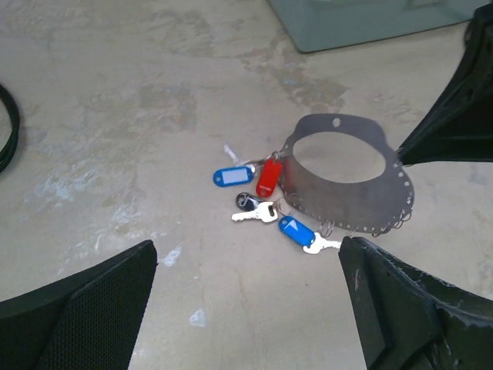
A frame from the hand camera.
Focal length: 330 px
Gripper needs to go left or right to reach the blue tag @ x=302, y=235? Right
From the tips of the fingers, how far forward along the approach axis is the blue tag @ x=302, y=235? Approximately 131 millimetres
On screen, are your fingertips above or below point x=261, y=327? Above
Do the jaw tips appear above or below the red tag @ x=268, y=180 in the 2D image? Below
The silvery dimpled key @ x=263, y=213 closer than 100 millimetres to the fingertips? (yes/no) No
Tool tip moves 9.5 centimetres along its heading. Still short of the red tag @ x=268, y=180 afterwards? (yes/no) Yes
